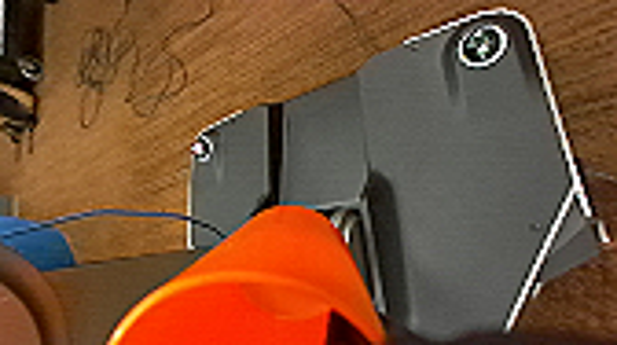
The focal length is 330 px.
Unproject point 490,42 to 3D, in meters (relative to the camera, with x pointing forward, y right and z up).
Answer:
(0.418, 0.230, 0.165)

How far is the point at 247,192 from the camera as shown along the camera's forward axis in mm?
630

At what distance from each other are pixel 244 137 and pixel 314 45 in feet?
1.149

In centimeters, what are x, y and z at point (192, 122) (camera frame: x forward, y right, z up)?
(108.3, -37.5, 16.2)

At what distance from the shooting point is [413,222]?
17.08 inches

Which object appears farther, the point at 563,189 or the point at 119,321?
the point at 563,189

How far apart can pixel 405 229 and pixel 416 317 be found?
0.108 metres

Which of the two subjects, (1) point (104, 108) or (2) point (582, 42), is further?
(1) point (104, 108)

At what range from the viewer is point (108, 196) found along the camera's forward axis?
1.337 meters

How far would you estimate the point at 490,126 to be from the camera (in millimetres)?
410

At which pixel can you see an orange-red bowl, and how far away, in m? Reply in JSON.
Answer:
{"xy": [266, 277], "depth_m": 0.097}

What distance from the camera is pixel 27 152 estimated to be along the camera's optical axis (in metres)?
1.678

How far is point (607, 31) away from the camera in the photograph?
47.4 centimetres

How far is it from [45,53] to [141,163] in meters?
1.088

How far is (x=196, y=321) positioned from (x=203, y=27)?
107.7 centimetres

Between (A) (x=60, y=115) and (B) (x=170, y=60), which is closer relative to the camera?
(B) (x=170, y=60)

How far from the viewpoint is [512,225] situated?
375 mm

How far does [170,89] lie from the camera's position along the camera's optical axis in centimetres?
110.1
